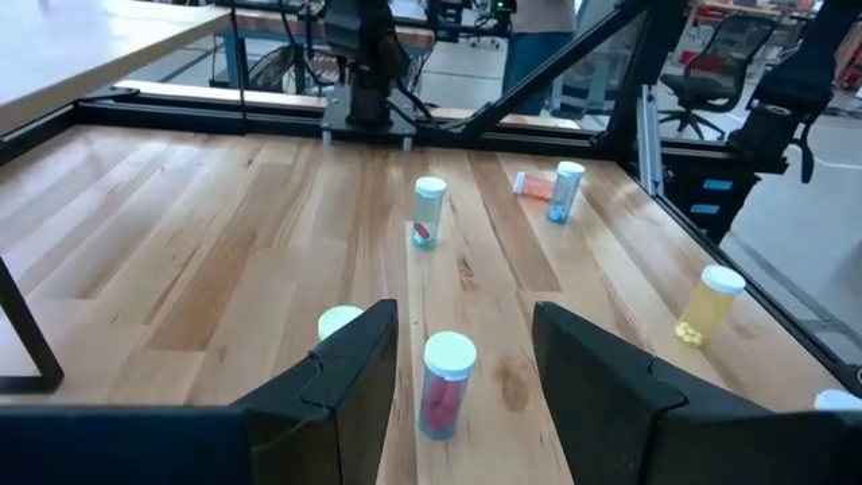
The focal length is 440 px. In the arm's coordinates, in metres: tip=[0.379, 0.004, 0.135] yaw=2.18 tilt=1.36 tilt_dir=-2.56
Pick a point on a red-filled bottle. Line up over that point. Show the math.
Red-filled bottle: pixel (446, 385)
Where the gripper would land: below the image
Gap right in the image ≈ 0.006 m
Gap up in the image ≈ 0.066 m
Image right, in the arm's axes = (cos(yaw), sin(yaw)) = (cos(2.18), sin(2.18)) = (-0.572, 0.820)
Image up, in the arm's axes = (-sin(yaw), cos(yaw)) = (-0.820, -0.572)
Move = gap right × image right + gap up × image up = 0.006 × (-0.572, 0.820) + 0.066 × (-0.820, -0.572) = (-0.058, -0.033) m
Target = tip + move = (0.379, 0.004) + (-0.058, -0.033) = (0.321, -0.029) m
Length of the move = √((-0.058)² + (-0.033)²) = 0.067 m
Lined up before the move (within 0.02 m)? 0.067 ≥ 0.02, so no
